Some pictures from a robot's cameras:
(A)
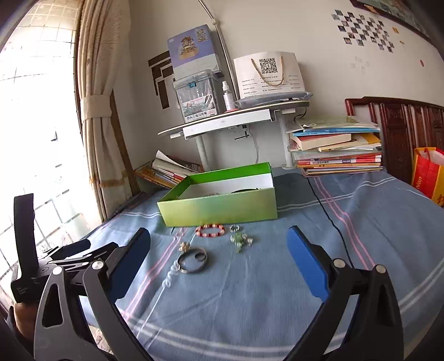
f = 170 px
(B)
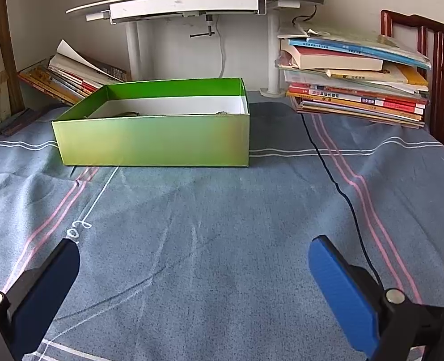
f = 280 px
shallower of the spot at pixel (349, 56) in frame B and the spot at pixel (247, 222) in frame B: the spot at pixel (247, 222) in frame B
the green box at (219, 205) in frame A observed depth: 14 inches
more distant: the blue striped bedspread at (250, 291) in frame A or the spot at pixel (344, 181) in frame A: the spot at pixel (344, 181) in frame A
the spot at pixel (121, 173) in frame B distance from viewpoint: 14 inches
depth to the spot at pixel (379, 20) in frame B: 23 inches
